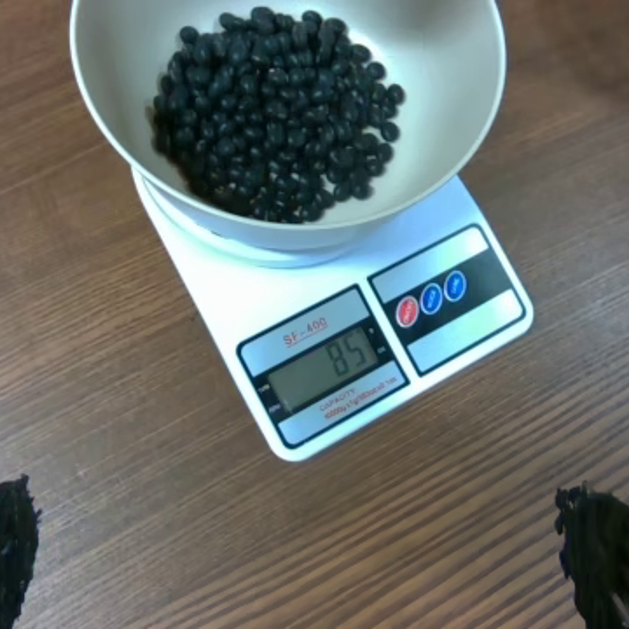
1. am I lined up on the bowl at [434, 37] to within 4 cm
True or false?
false
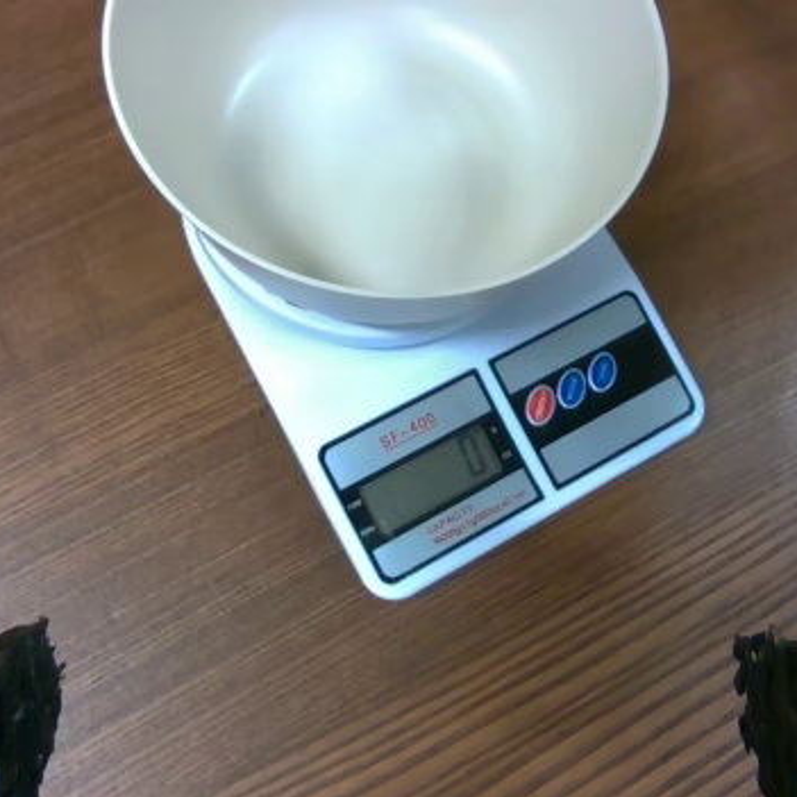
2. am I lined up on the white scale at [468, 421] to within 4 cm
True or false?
false
